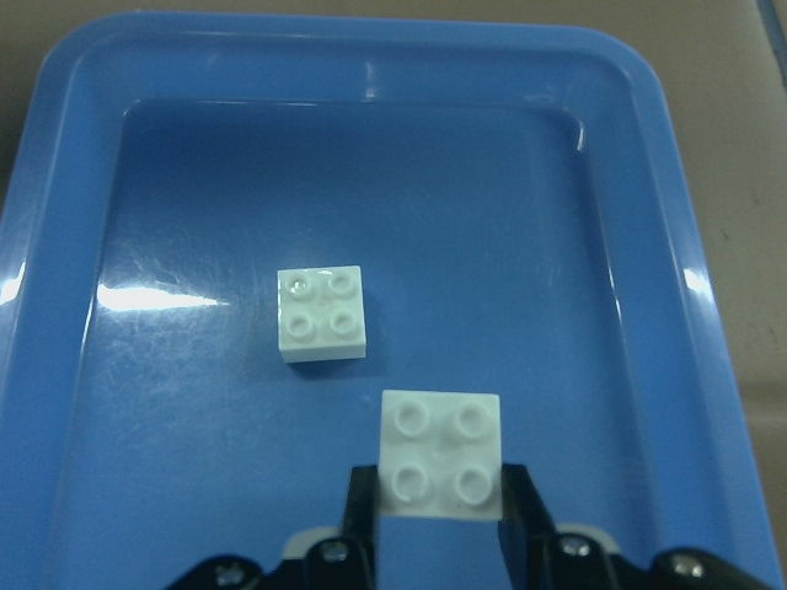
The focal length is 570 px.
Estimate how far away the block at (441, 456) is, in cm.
14.2
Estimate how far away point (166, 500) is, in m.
0.21
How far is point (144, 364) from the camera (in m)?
0.22
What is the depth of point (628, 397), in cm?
23.1
